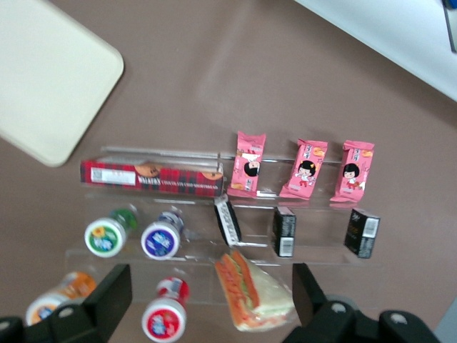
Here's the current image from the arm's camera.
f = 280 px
Query: In this photo, with respect to the sandwich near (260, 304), does the long red tartan biscuit box near (119, 171) appear left or right?
Result: Left.
Query: Image-space vertical direction of the long red tartan biscuit box near (119, 171) relative to the sandwich: up or down?
Result: Up.
Query: If the camera-carrying gripper advances 9 cm, do the fingertips stop short of the point even with the sandwich? (yes/no)
Result: Yes.
